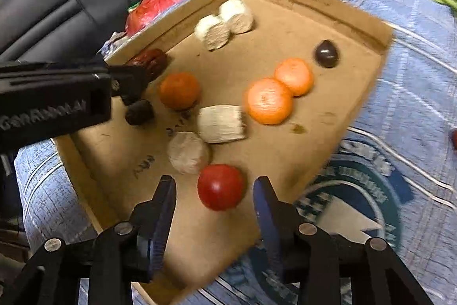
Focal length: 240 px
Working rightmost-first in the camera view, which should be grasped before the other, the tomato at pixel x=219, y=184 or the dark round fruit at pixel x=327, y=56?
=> the dark round fruit
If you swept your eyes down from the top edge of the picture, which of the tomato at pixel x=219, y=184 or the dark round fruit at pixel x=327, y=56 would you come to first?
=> the dark round fruit
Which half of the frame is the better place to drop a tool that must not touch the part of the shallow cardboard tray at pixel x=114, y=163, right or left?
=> right
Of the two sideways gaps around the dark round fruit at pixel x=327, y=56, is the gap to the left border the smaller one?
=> no
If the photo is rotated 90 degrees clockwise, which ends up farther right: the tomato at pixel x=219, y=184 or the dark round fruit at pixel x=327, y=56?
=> the dark round fruit
